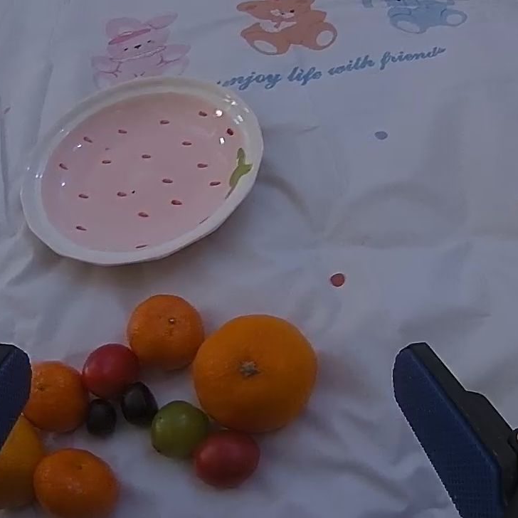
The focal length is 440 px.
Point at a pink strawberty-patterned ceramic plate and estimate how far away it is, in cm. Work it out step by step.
Location: (149, 162)
Endpoints: (29, 225), (253, 113)
Apparent span = √((253 − 29)² + (225 − 113)²) = 250 px
Real span ≈ 19.8 cm
Distance from the camera = focal length × real span / apparent span = 440 × 19.8 / 250 = 34.8 cm
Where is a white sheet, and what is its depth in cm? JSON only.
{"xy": [509, 207], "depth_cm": 26.2}
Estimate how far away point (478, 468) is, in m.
0.06
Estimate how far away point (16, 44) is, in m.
0.51
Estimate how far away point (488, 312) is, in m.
0.22
